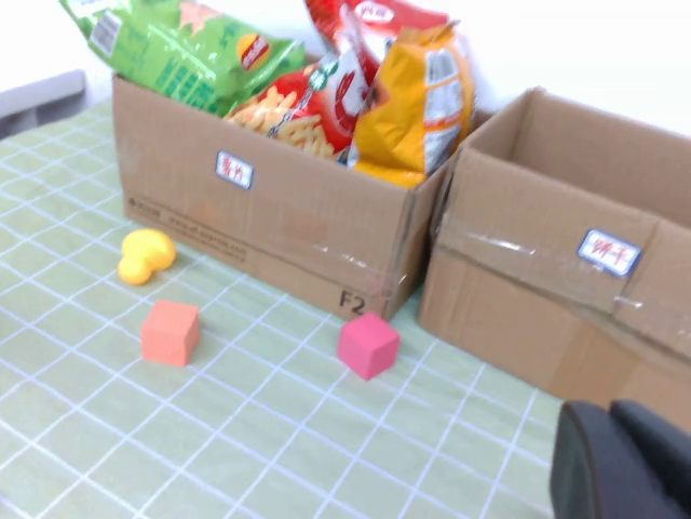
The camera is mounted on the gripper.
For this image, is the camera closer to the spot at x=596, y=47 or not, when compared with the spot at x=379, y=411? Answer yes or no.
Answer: No.
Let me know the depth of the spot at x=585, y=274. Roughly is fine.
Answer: 0.47 m.
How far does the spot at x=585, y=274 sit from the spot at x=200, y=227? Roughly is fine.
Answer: 0.35 m.
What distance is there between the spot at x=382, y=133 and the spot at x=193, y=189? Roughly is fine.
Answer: 0.19 m.
